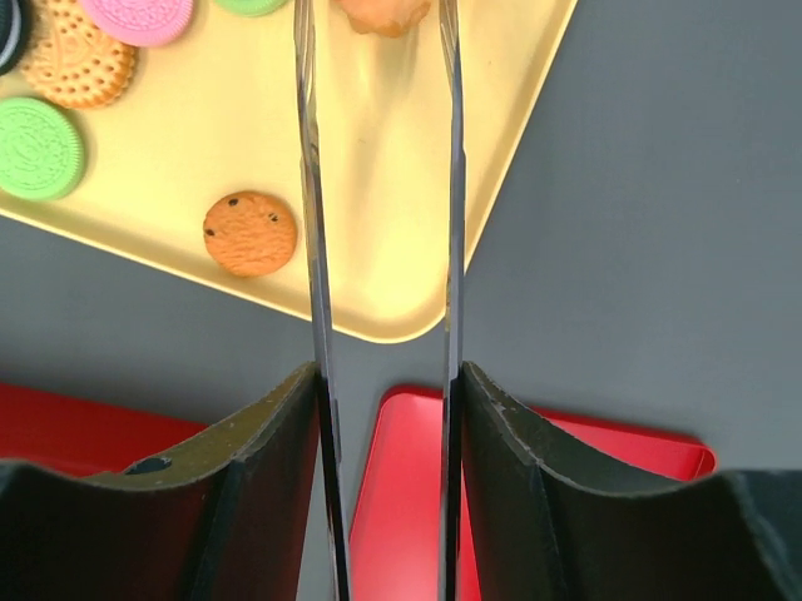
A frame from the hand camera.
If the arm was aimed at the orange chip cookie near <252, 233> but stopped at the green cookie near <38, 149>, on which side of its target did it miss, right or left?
Left

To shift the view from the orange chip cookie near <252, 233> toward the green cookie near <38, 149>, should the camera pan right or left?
Left

